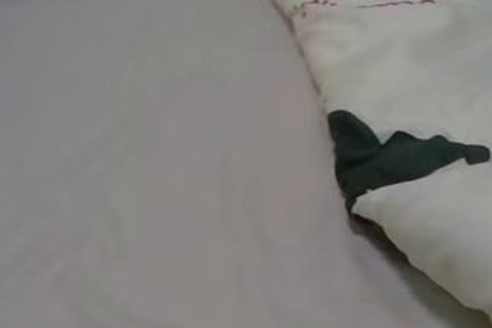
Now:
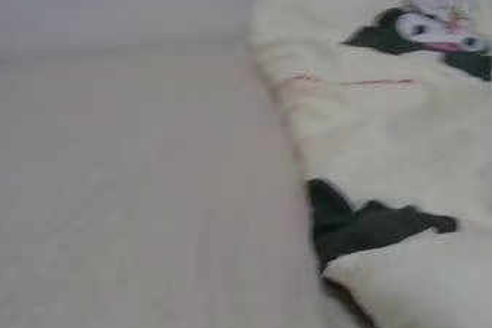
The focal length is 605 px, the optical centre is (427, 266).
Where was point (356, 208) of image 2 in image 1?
[381, 140]
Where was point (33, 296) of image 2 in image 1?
[59, 241]
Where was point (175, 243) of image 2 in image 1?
[197, 183]
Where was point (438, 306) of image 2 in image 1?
[475, 241]
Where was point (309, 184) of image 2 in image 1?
[329, 117]
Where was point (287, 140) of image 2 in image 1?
[304, 71]
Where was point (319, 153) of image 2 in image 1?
[339, 83]
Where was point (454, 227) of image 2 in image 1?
[487, 157]
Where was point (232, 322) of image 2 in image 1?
[261, 263]
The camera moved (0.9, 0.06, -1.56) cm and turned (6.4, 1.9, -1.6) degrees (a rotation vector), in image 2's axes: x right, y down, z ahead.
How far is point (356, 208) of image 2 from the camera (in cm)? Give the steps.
Same point in image 1: (381, 140)
Lens distortion: small
Without the rotation = (381, 140) rotated by (-6.4, -1.9, 1.6) degrees = (364, 207)
Parallax in x = 364 - 356 = 8 px, too small to triangulate
Estimated depth ≈ 49.8 cm
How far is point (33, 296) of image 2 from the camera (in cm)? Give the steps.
Same point in image 1: (59, 241)
Lens distortion: small
Without the rotation = (59, 241) rotated by (-6.4, -1.9, 1.6) degrees = (31, 298)
Parallax in x = 31 - 33 = -2 px, too small to triangulate
Estimated depth ≈ 50.0 cm
